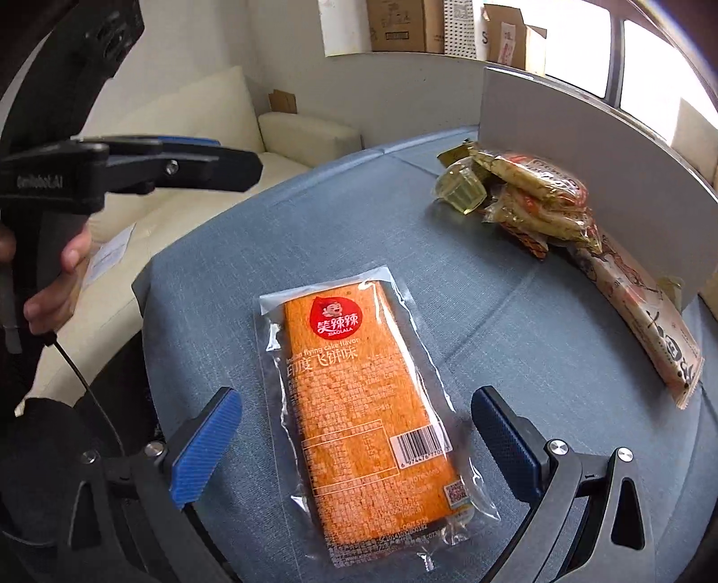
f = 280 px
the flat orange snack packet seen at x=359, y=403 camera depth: 10 centimeters
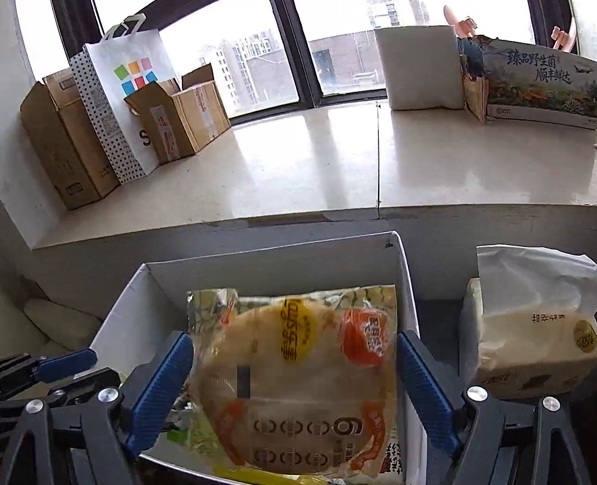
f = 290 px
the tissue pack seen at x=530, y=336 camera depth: 16 centimeters
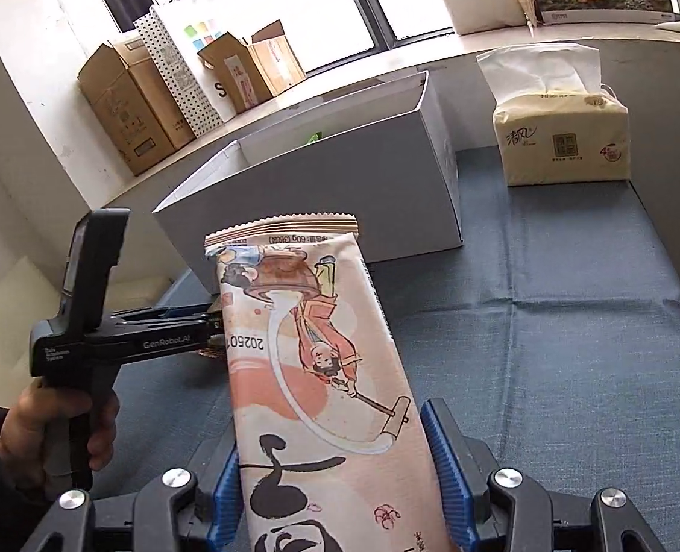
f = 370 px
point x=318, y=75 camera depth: 94 centimeters
